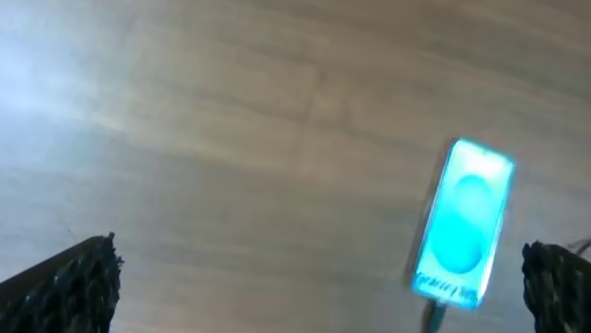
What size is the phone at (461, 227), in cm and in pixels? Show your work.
Real size ≈ 15.1 cm
Endpoints: (439, 300), (486, 146)
Size in pixels = √((486 - 439)² + (300 - 146)²) = 161 px
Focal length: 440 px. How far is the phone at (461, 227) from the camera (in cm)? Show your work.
Distance from the camera = focal length · real size / size in pixels = 440 · 15.1 / 161 = 41.3 cm
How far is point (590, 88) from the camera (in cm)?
48.1
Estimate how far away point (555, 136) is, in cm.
46.0
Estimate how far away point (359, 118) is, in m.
0.41
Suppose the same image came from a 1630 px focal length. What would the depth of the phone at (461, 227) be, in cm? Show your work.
Distance from the camera = focal length · real size / size in pixels = 1630 · 15.1 / 161 = 152.9 cm
